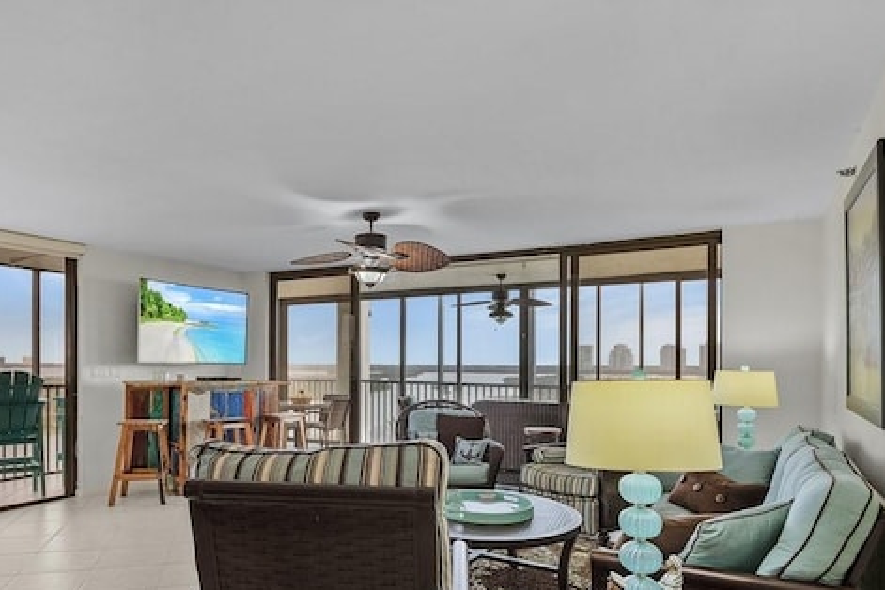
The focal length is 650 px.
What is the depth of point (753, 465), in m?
3.498
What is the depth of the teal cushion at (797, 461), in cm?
276.3
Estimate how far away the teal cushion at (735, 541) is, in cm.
207.8
